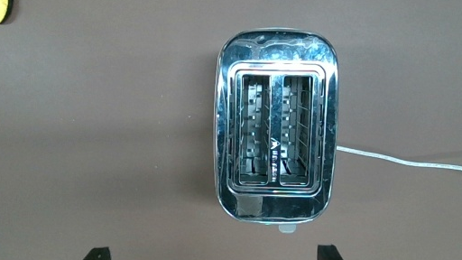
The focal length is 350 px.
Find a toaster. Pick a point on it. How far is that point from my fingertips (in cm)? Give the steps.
Where the fingertips would meet: at (214, 252), depth ≈ 16.4 cm
Toaster: at (278, 138), depth ≈ 44.0 cm
Forward = object depth - fingertip depth = 44.0 - 16.4 = 27.6 cm
Right of the fingertips ≈ 6.2 cm
Down from the fingertips ≈ -4.3 cm
Total distance = sqrt(forward^2 + right^2 + down^2) = sqrt(27.6^2 + 6.2^2 + (-4.3)^2) = 28.6 cm
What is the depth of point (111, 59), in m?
0.62
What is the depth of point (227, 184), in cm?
45.0
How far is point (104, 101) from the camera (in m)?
0.63
